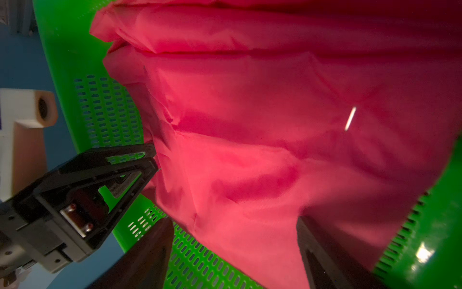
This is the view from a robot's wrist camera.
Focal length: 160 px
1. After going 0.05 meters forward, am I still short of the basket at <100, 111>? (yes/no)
yes
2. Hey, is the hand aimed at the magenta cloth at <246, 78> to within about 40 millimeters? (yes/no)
no
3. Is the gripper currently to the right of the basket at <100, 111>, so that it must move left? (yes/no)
yes
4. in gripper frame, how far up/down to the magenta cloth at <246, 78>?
Shift 3.0 inches up.
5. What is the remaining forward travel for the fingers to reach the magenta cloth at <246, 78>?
Looks like 0.9 inches.
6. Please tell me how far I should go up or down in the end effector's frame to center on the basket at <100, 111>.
It's 1.1 inches up in the gripper's frame.
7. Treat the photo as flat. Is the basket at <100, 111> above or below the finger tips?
The basket at <100, 111> appears above the finger tips in the photo.
